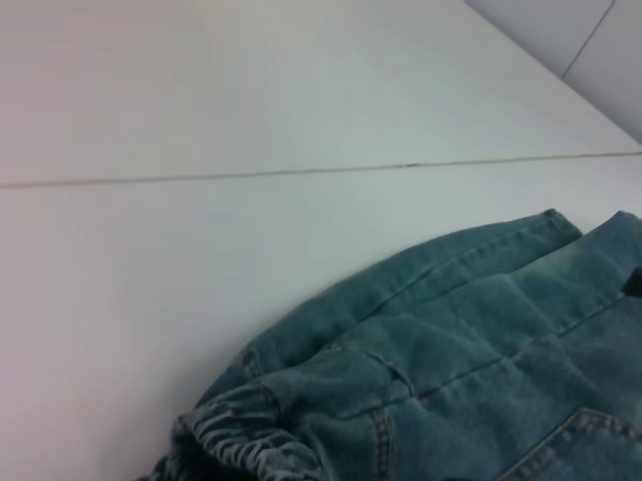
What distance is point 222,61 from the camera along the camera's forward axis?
0.588 m

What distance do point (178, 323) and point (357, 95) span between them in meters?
0.386

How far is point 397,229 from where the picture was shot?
483 millimetres

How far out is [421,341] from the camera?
0.371 m

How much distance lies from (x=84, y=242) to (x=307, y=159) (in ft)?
0.698

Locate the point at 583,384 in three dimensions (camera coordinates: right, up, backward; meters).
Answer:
(0.170, -0.089, -0.389)

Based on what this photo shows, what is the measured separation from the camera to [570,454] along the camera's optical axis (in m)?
0.343

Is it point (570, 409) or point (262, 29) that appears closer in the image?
point (570, 409)

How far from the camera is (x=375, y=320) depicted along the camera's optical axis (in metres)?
0.373

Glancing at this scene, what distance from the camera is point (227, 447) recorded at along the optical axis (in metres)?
0.262

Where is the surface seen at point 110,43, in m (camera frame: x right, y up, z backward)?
(-0.176, 0.174, -0.535)

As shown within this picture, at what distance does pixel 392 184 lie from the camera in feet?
1.745

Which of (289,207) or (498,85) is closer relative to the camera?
(289,207)

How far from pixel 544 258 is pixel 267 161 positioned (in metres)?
0.239

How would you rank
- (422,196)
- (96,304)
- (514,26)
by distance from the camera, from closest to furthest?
(96,304) < (422,196) < (514,26)

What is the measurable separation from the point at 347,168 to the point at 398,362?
0.220 metres

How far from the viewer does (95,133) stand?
0.435 metres
